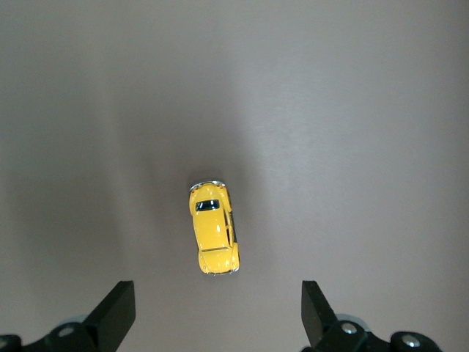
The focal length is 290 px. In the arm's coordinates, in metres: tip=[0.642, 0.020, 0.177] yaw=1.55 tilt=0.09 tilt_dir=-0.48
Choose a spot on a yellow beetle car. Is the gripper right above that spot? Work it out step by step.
Yellow beetle car: at (209, 197)
Where the gripper would land: (234, 206)
Offset right in the image ≈ -0.025 m
Offset up in the image ≈ 0.017 m
Image right, in the arm's axes = (cos(yaw), sin(yaw)) = (cos(1.55), sin(1.55)) = (0.021, 1.000)
Image up, in the arm's axes = (-sin(yaw), cos(yaw)) = (-1.000, 0.021)
Move = offset right × image right + offset up × image up = -0.025 × (0.021, 1.000) + 0.017 × (-1.000, 0.021) = (-0.018, -0.025) m
New position = tip + move = (0.642, 0.020) + (-0.018, -0.025) = (0.624, -0.005) m
Distance to move = √((-0.018)² + (-0.025)²) = 0.031 m
Lined up (within 0.02 m)? 0.031 ≥ 0.02, so no
